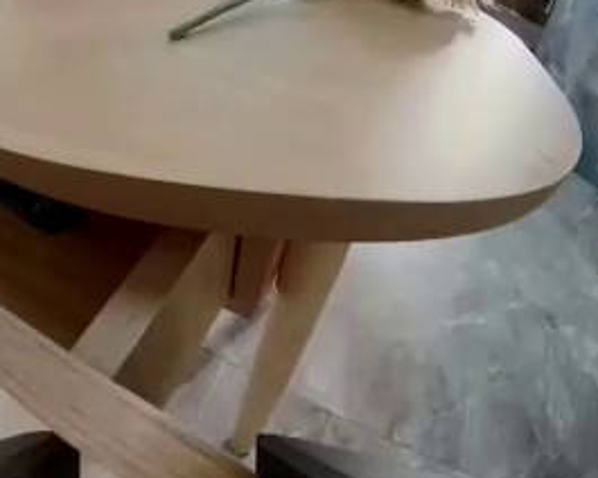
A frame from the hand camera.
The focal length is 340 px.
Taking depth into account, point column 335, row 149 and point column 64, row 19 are 0.169 m apart.
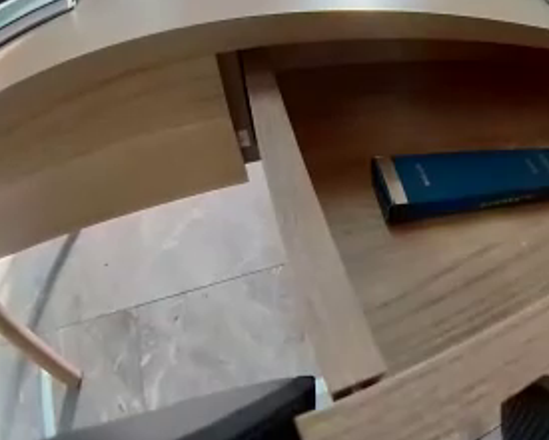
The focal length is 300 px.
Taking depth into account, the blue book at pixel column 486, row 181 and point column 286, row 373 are 0.410 m apart.
